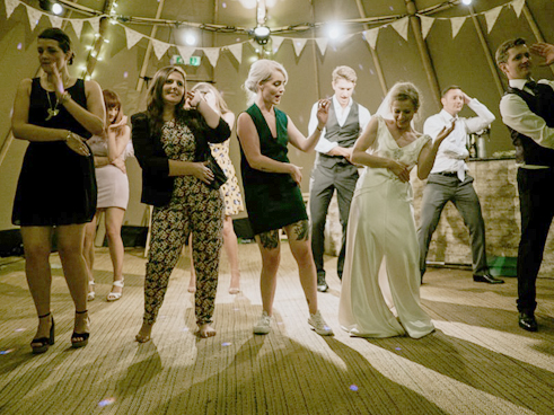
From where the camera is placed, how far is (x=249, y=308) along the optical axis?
2542 millimetres

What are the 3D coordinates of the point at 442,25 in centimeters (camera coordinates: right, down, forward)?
(206, -226, 485)

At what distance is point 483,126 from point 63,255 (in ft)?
10.5

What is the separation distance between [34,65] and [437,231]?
4.53 m

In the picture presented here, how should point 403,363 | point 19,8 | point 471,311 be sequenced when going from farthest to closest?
point 19,8
point 471,311
point 403,363

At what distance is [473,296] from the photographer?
269 cm

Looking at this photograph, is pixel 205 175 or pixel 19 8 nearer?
pixel 205 175

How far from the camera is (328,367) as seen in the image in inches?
62.6

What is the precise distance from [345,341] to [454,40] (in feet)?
14.6

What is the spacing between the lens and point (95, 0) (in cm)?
472

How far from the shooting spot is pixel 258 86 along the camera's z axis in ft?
6.45

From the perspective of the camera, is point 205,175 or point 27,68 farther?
point 27,68

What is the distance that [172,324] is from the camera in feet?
7.25

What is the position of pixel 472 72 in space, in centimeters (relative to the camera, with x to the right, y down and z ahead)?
(246, -170, 491)

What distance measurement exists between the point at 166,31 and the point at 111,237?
3.70 m

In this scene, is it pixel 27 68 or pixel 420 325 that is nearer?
pixel 420 325

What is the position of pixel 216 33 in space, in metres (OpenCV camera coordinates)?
(-0.86, -2.45, 5.56)

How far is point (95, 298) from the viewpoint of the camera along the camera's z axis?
9.20 ft

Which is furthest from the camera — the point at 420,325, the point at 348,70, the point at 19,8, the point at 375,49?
the point at 375,49

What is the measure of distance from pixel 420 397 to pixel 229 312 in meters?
1.36

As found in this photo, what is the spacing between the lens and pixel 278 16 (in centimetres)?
545

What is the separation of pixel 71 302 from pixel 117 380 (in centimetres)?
144

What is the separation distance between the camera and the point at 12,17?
391 centimetres
